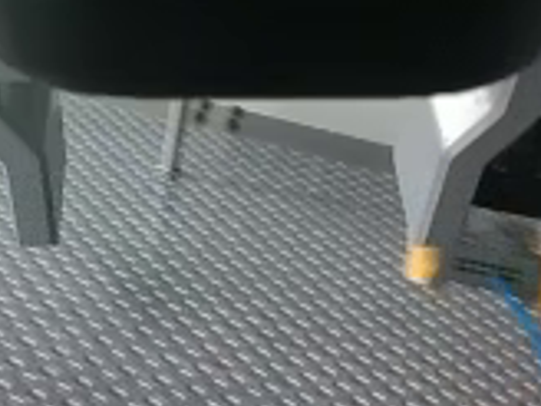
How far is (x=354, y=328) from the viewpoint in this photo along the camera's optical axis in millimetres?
648

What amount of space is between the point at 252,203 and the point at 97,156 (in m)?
0.128

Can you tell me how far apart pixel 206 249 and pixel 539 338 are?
22.2cm

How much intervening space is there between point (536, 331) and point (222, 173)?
26.5cm

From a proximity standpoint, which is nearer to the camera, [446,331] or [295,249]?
[446,331]

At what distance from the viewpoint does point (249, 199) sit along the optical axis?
2.524ft

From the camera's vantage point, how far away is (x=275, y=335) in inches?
24.58

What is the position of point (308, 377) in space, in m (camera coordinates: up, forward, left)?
(-0.102, 0.595, -0.022)

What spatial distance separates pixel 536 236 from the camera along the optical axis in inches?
18.13

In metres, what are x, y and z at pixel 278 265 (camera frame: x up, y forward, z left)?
(-0.043, 0.695, -0.005)

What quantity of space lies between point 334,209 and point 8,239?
0.856ft

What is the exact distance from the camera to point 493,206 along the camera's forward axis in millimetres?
435

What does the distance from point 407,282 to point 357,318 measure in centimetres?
7.1

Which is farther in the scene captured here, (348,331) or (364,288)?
(364,288)

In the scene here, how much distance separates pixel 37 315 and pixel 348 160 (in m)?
0.365

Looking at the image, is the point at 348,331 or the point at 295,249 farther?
the point at 295,249

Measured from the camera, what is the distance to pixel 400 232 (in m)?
0.775

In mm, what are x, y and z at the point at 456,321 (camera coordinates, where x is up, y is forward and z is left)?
(-78, 683, -122)

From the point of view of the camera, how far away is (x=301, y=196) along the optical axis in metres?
0.795

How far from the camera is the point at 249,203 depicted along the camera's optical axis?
30.14 inches

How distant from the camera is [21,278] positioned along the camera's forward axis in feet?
2.016
